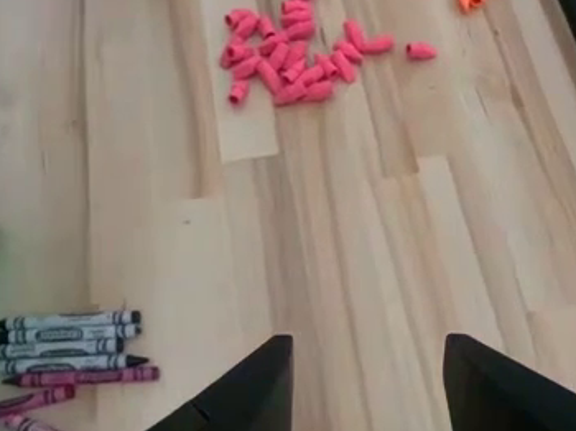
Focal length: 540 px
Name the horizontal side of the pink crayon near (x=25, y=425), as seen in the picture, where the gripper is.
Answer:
right
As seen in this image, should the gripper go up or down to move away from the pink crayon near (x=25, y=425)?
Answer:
up
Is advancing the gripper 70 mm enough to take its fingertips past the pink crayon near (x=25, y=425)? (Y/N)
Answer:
N
